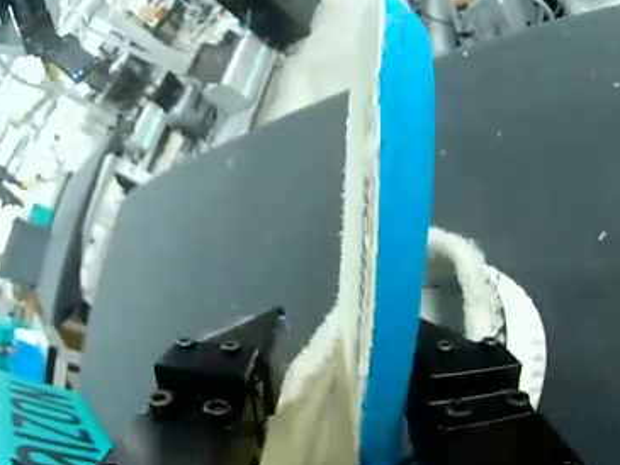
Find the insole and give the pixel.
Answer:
[393,160]

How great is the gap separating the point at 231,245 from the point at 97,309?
0.36 meters

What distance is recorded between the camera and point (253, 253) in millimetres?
260

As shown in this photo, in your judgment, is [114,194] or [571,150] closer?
[571,150]

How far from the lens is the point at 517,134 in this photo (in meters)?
0.15

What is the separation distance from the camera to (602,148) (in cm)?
11.8

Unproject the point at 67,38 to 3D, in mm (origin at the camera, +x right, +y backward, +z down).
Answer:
(-165, -171, -120)

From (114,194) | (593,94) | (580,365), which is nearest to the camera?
(580,365)

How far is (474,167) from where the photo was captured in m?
0.16

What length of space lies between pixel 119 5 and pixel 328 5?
4.247 feet

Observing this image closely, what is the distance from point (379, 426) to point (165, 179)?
451 millimetres

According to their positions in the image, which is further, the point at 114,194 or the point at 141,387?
the point at 114,194

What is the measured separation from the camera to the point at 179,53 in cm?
179.3

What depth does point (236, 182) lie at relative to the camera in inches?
12.43

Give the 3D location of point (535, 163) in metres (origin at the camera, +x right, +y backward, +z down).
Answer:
(0.105, -0.141, -0.029)

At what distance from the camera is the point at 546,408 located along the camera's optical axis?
105 millimetres

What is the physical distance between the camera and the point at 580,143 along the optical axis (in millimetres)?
127

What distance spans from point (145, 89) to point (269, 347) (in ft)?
12.55
